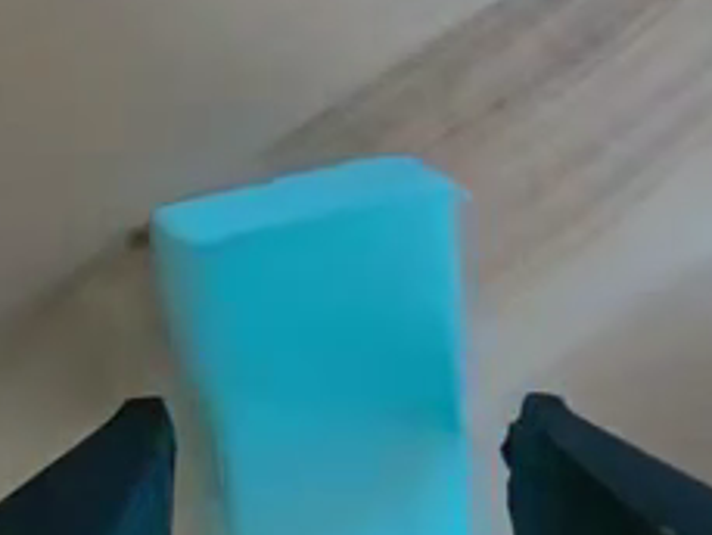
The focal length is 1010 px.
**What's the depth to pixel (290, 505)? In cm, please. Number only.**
11.1

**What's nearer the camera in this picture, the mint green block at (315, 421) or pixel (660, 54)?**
mint green block at (315, 421)

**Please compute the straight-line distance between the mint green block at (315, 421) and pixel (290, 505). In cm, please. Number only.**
1.0

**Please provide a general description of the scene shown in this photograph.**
A smooth, light blue rectangular block stands out against a blurry background of beige and greyish-brown tones with wood-like streaks. Two dark gripper fingers are visible at the lower left and lower right, one on each side of the block.

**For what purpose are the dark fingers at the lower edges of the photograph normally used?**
They are normally used to grasp and hold objects.

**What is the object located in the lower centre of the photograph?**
A blue rectangular block.

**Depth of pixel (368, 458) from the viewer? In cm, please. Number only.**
11.3

